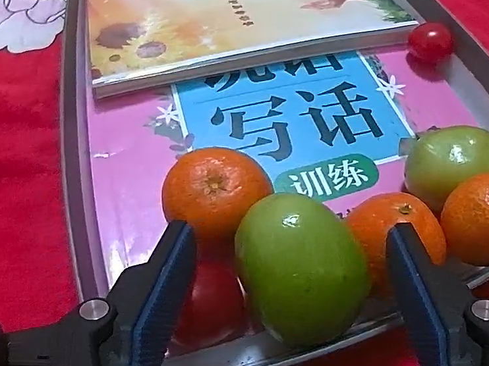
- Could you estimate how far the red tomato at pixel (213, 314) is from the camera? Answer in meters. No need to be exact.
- Close to 0.12 m.
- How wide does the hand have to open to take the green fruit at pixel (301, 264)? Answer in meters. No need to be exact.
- The green fruit at pixel (301, 264): about 0.04 m.
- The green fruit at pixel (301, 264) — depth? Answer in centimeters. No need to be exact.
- About 11 cm from the camera.
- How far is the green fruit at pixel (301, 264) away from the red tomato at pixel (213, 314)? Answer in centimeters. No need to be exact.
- About 4 cm.
